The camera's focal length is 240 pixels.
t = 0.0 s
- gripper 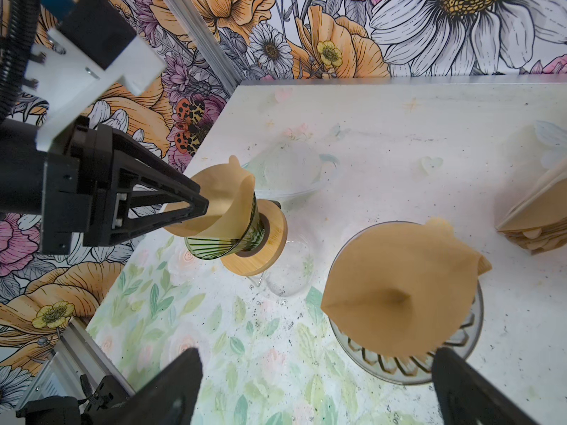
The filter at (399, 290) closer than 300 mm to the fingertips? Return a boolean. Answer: true
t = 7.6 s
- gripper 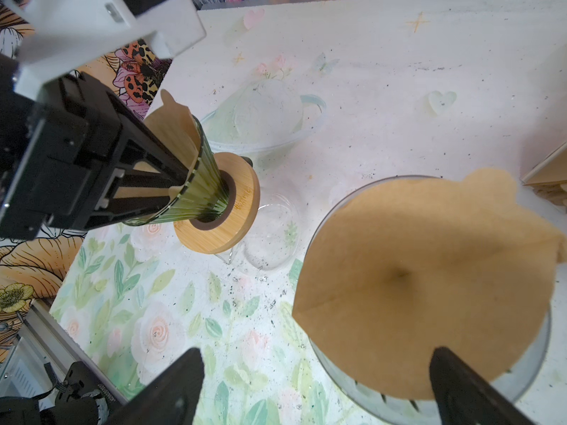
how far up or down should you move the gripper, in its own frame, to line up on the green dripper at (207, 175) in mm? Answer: up by 34 mm
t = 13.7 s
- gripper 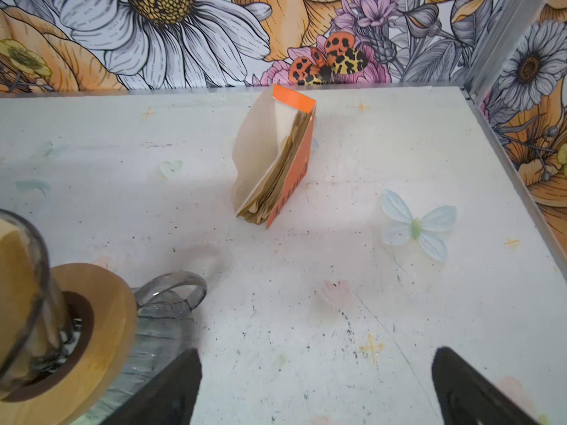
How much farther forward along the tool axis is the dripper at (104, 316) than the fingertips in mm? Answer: 56 mm
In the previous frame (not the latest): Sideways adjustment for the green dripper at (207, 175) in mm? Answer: left by 86 mm
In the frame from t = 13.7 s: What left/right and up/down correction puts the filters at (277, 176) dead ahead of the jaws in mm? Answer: left by 41 mm; up by 11 mm
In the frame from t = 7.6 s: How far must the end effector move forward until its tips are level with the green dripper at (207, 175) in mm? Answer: 126 mm
